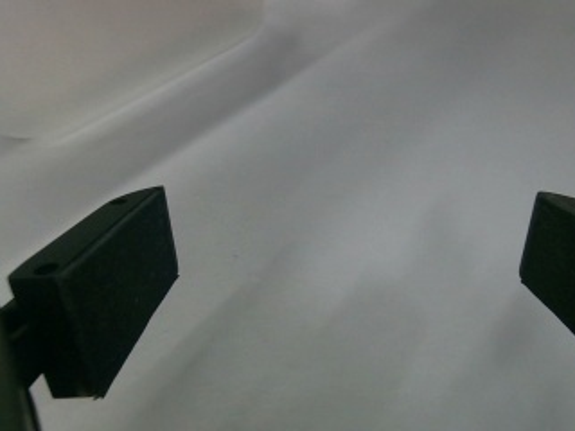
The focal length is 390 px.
Input: does point column 205, row 325 sit closer to the lens than point column 230, row 157 does
Return a boolean.
Output: True
Input: Taking depth into account, what's the distance between point column 511, row 211 and point column 205, row 325? A rough figure will do. Say it as you would aloud.
Output: One hundred sixteen millimetres.
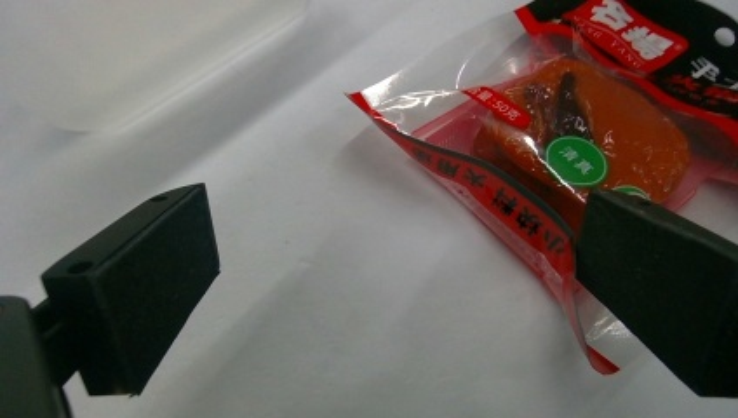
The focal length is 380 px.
Input: does point column 194, row 65 sit closer to the lens than point column 260, row 220 does
Return a boolean.
Output: False
Input: Taking depth into account, what's the distance between point column 493, row 77 and point column 634, row 232? A rough figure will do. Say it as you would aloud.
Output: Ninety-two millimetres.
